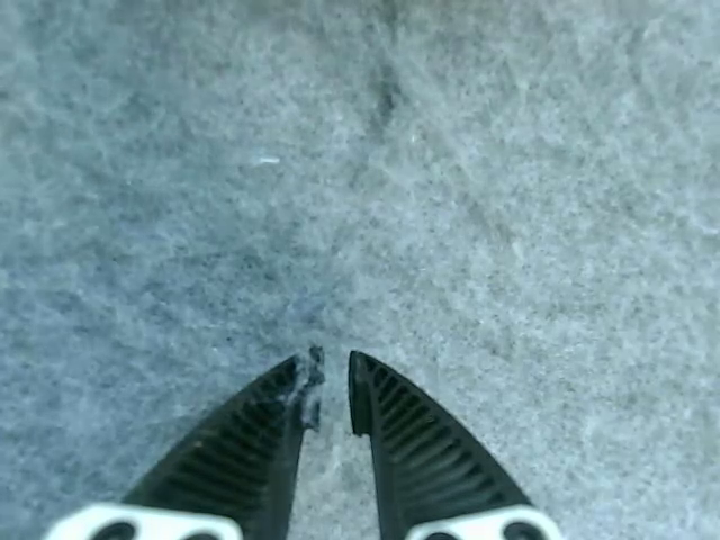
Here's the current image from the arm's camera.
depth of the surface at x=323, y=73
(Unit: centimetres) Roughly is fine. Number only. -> 14
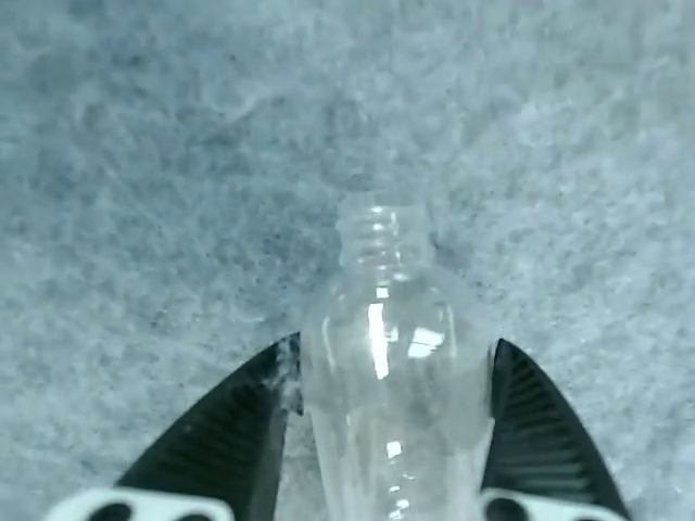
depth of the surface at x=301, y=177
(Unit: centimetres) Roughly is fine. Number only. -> 11
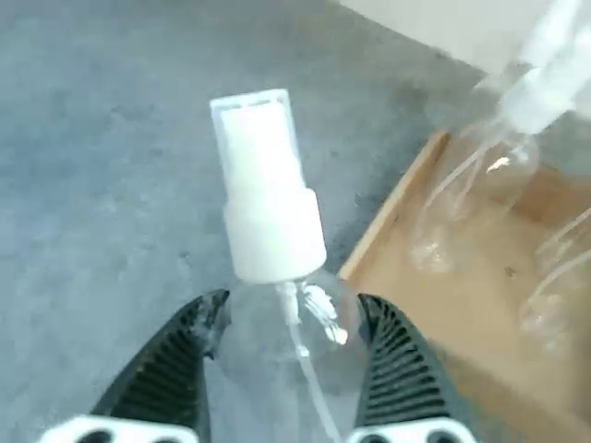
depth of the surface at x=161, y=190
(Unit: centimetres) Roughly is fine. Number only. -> 28
